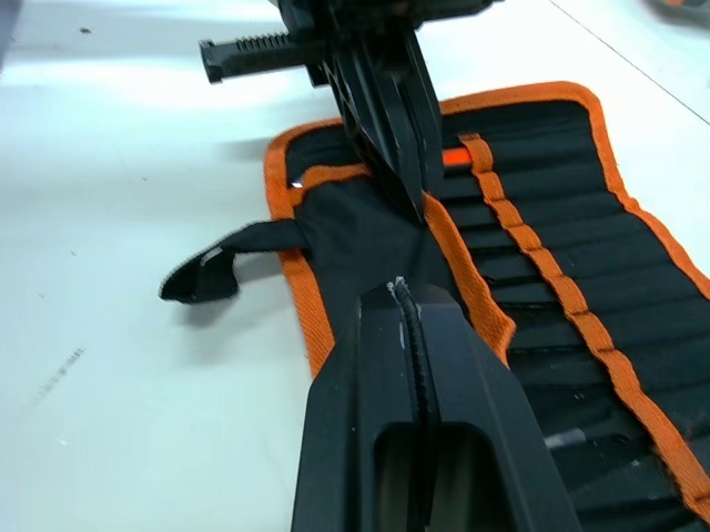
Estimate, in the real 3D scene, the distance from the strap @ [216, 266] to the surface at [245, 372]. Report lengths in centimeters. 3.5 cm.
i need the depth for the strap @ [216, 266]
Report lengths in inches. 5.6 in.
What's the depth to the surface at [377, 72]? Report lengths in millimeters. 162 mm.
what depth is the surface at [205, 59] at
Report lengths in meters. 0.164 m.
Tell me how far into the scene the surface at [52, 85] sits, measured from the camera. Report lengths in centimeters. 20.3 cm.
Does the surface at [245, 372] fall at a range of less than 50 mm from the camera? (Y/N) N.
